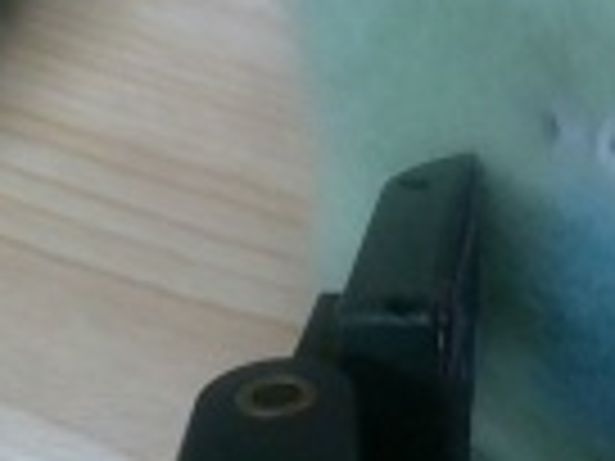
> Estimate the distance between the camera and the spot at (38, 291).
14.2 cm
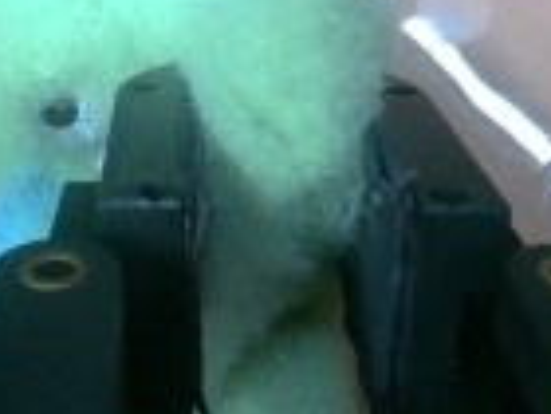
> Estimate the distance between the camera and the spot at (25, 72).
8.5 cm
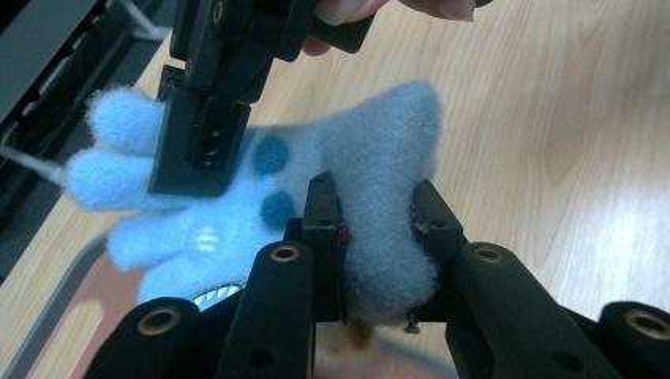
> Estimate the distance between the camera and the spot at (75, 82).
169.9 cm
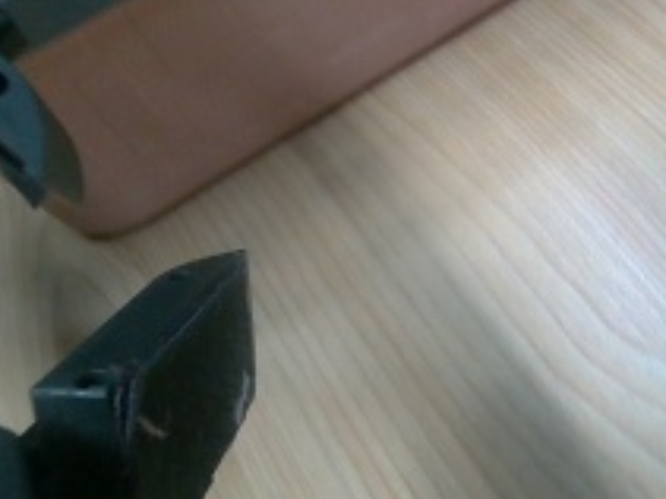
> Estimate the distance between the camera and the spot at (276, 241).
22.1 cm
